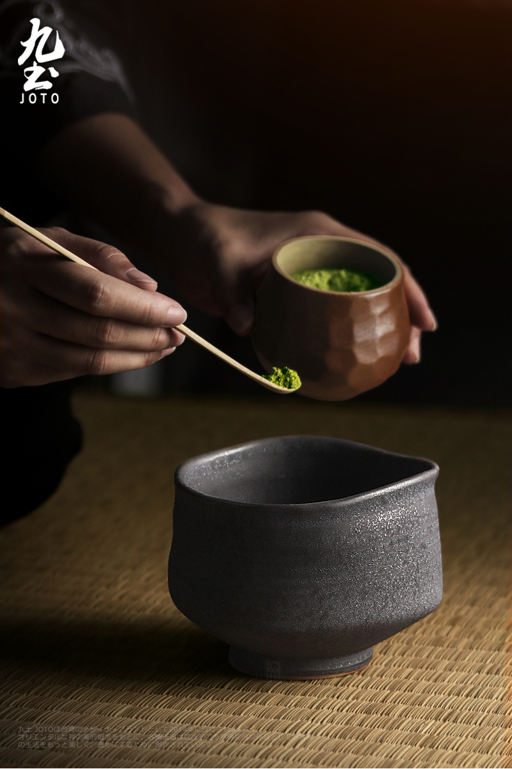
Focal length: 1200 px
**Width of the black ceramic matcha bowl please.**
12 cm

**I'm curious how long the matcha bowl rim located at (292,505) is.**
12 cm

